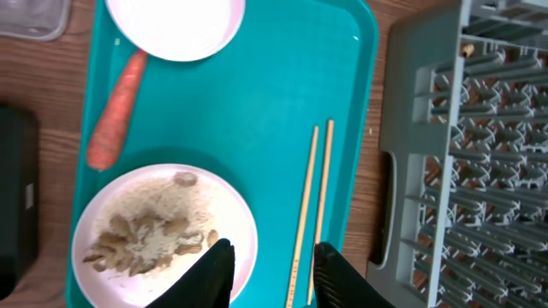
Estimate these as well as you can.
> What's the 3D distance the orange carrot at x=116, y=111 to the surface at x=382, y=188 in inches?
12.9in
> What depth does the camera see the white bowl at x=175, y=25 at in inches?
11.0in
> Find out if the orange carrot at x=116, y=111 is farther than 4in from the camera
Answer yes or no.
yes
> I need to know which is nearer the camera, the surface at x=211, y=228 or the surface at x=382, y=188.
the surface at x=211, y=228
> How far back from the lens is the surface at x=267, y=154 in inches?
13.0in
